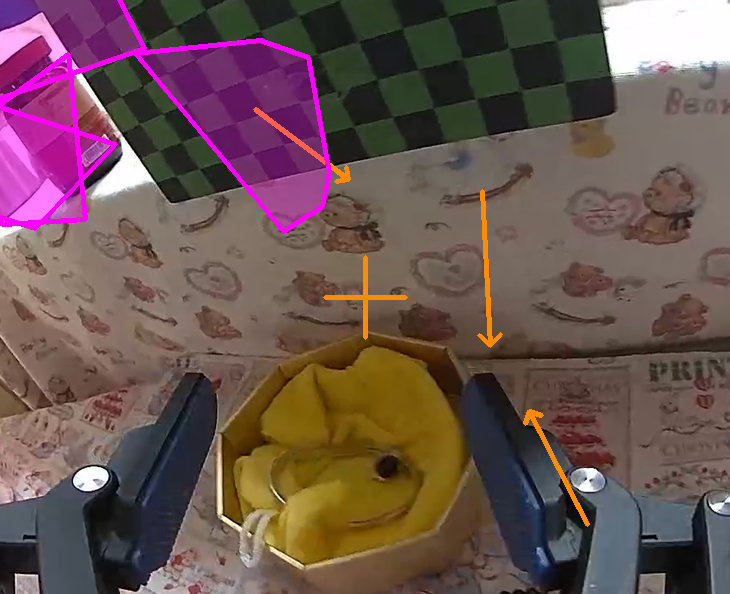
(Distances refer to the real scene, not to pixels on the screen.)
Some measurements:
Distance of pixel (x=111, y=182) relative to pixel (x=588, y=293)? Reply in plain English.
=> Around 26.4 cm, point to point.
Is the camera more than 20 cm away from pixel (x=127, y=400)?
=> yes
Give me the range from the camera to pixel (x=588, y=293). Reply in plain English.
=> Depth: 20.9 cm.
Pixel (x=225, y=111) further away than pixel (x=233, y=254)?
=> no
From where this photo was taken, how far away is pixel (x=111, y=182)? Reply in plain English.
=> Looks like 25.7 cm.
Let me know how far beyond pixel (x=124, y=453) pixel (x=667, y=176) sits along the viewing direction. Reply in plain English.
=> Pixel (x=667, y=176) is 6.9 cm farther back.
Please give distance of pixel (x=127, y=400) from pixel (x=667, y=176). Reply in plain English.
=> approx 39.5 cm
